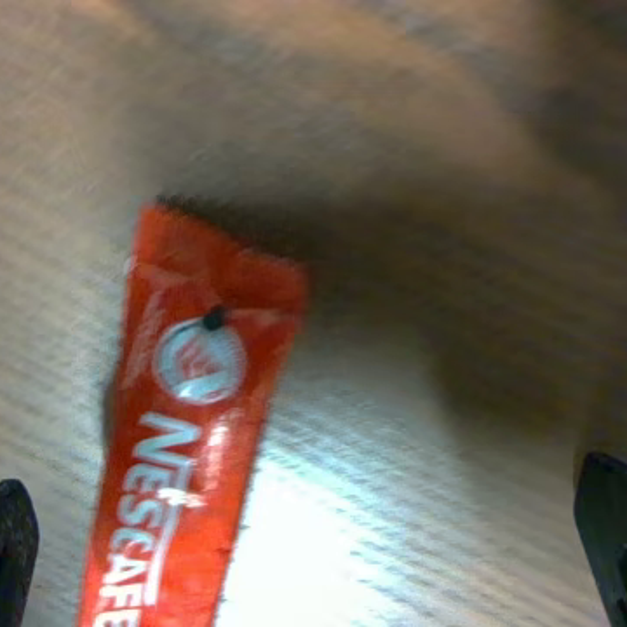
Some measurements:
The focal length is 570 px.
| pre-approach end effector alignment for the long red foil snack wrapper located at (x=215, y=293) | left: 1.2 cm, up: 3.4 cm |
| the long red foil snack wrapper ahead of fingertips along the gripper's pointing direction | 1.6 cm |
